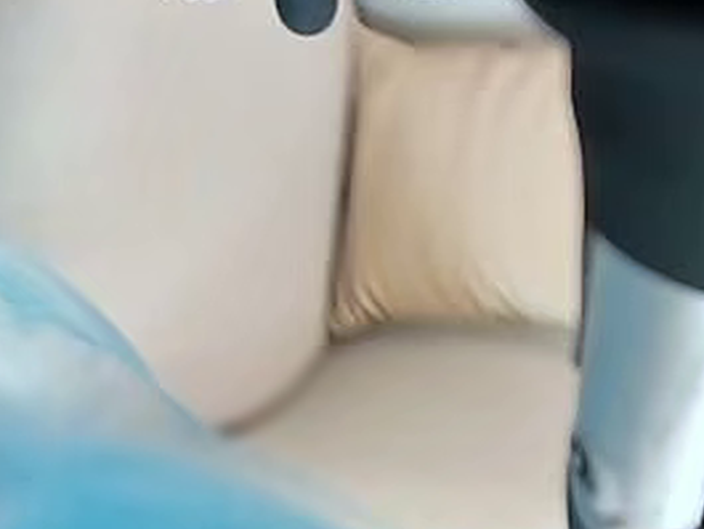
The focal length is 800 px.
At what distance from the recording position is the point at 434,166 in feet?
2.72

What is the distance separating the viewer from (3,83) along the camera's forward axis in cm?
46.5

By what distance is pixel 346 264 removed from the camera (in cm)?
83.9

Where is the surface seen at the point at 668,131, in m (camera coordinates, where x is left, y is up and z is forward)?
(-0.023, 0.010, 0.056)

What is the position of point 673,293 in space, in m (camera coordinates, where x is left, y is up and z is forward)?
(-0.027, -0.002, 0.067)

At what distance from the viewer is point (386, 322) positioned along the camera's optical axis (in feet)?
2.86

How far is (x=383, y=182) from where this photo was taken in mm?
830

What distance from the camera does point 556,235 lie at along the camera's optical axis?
84.7cm

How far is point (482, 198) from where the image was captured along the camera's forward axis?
2.736ft

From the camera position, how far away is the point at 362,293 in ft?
2.77

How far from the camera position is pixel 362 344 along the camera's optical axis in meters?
0.88

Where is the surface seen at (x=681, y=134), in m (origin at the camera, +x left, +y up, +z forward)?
(-0.024, 0.009, 0.056)
